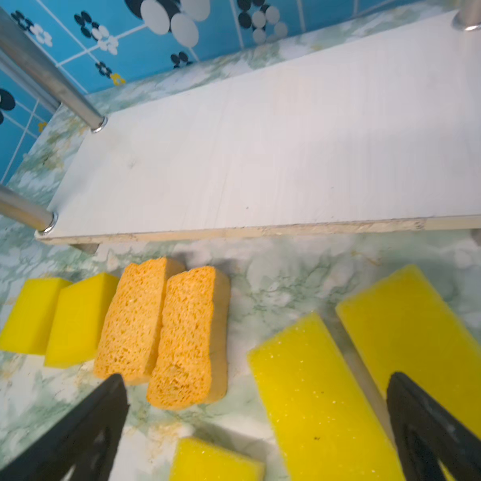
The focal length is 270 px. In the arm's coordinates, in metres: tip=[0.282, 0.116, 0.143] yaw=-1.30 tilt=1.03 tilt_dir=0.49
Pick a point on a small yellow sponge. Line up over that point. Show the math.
Small yellow sponge: pixel (86, 298)
Spot straight below the gripper: (310, 392)
Offset right in the image ≈ -0.252 m
Offset up in the image ≈ 0.093 m
Image right, in the arm's axes = (cos(yaw), sin(yaw)) = (cos(-1.30), sin(-1.30)) = (0.267, -0.964)
Image up, in the arm's axes = (-sin(yaw), cos(yaw)) = (0.964, 0.267)
Move = offset right · image right + offset up · image up = -0.252 · (0.267, -0.964) + 0.093 · (0.964, 0.267) = (0.022, 0.268) m
Target = tip + move = (0.282, 0.116) + (0.022, 0.268) = (0.304, 0.384) m
Length of the move = √(0.022² + 0.268²) = 0.269 m
Already lined up (within 0.02 m)? 0.269 ≥ 0.02, so no
